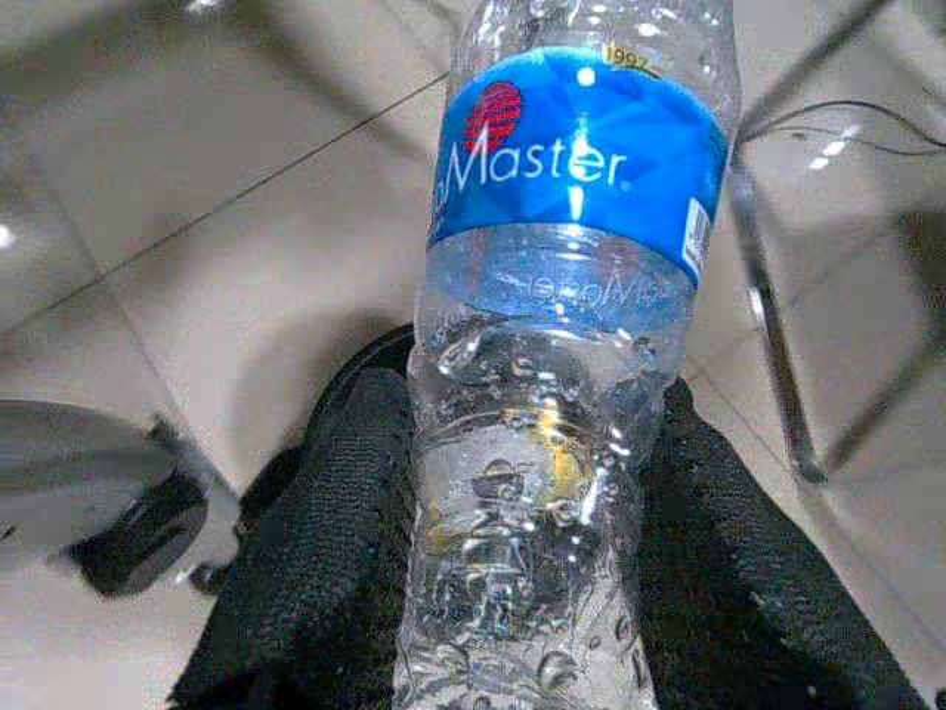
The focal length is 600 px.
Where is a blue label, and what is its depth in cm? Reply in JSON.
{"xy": [584, 160], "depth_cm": 8.2}
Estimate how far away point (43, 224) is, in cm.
81.1
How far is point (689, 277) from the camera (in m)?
0.089
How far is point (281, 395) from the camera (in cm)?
72.4
